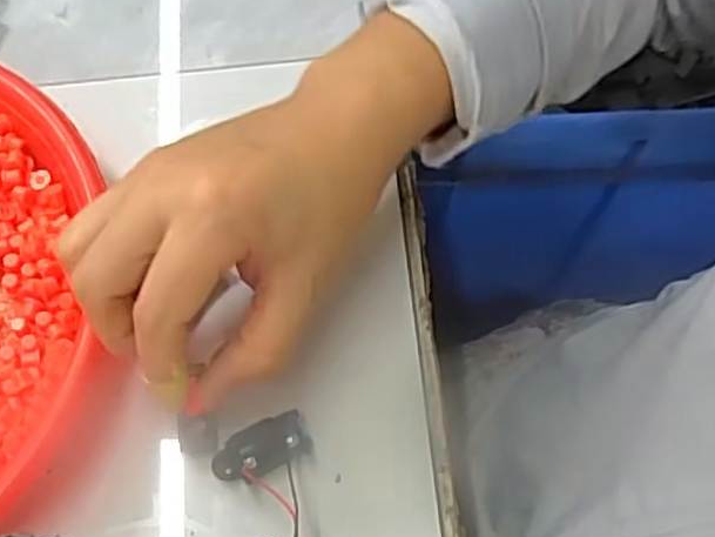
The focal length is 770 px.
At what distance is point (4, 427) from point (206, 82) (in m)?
0.187

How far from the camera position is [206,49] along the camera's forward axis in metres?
0.378

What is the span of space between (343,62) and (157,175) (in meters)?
0.086

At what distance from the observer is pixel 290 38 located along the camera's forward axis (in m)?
0.380

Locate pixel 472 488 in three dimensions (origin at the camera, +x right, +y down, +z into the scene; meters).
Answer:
(0.057, 0.114, 0.397)

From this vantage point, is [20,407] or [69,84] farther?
[69,84]

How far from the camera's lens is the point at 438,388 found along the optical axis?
0.305 meters

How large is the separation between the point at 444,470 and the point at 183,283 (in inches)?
4.95

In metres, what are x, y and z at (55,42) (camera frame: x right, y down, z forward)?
(-0.148, -0.109, 0.376)

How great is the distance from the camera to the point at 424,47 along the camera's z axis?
0.954 feet

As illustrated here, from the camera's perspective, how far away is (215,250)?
0.743ft

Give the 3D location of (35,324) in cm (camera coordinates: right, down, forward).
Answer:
(-12.9, 2.2, 29.0)

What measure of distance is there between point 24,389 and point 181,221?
0.338ft

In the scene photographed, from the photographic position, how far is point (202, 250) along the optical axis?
0.226 metres

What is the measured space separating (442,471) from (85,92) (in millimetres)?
237

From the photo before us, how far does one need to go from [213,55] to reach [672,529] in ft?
0.919

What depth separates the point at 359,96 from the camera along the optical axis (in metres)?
0.274

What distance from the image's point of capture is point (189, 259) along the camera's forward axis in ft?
0.740

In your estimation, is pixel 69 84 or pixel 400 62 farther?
pixel 69 84

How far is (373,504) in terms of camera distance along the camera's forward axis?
27.4 cm
